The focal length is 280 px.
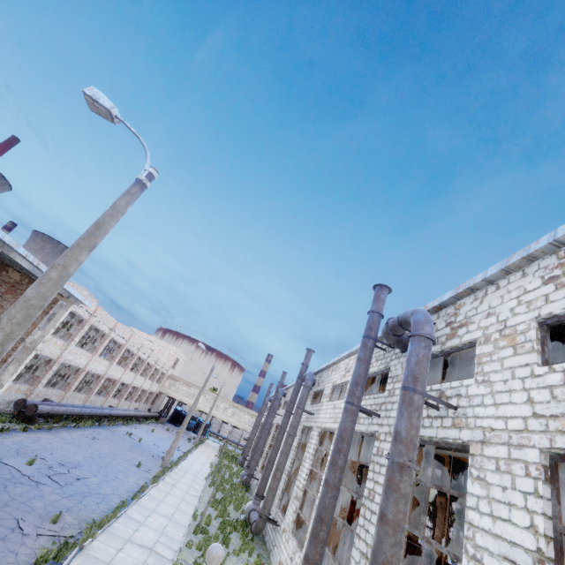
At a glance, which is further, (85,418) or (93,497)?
(85,418)

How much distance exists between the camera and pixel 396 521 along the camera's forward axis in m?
5.86

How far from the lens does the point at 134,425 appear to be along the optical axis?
122 ft

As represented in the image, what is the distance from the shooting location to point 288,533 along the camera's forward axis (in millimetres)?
14414

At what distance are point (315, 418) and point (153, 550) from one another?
1044 cm

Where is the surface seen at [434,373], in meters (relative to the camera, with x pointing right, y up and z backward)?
(7.42, -4.45, -13.76)

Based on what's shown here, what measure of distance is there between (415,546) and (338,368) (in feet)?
46.4

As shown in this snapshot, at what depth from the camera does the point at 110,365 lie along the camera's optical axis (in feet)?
99.2

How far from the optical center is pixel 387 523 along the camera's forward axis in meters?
5.88

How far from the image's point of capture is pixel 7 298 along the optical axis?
19.1 m

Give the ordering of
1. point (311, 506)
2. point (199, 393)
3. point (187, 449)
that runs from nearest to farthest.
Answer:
point (311, 506), point (199, 393), point (187, 449)

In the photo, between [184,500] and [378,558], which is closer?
[378,558]

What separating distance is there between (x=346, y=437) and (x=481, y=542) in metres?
5.22

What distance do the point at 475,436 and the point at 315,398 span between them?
16.7 metres

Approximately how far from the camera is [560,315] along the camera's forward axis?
5574mm

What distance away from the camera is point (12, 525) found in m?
9.12

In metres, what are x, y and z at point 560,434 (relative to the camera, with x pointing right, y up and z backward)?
(4.54, -2.49, -4.62)

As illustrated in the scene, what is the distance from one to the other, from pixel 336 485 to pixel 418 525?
31.9 meters

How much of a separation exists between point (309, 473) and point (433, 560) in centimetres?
1662

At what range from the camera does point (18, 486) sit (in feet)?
37.4

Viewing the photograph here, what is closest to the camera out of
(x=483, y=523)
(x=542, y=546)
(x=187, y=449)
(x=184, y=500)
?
(x=542, y=546)

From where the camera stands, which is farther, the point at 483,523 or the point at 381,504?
the point at 381,504

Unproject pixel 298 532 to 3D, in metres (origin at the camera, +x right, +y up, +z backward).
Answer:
(0.87, -13.29, -15.00)
